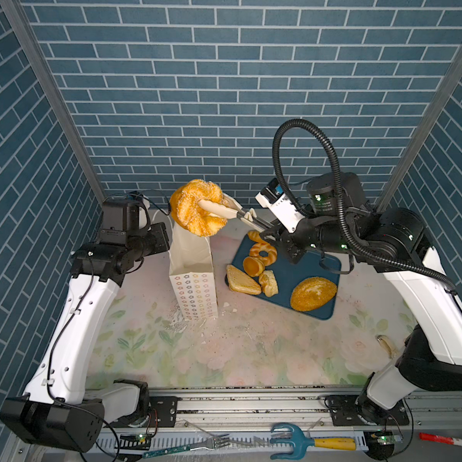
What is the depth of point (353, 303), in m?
0.96
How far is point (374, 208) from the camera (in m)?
1.29
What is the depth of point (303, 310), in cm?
91.9
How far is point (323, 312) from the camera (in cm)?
92.8
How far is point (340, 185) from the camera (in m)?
0.38
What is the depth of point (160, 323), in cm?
91.8
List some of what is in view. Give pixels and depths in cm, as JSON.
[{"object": "triangular toast slice", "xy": [238, 281], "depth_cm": 94.8}, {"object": "small wooden piece", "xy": [382, 339], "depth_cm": 86.1}, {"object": "large sesame bread loaf", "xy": [310, 293], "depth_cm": 92.0}]
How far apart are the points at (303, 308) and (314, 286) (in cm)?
8.2
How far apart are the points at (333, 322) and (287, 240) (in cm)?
55.8
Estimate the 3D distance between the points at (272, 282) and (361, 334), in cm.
32.3
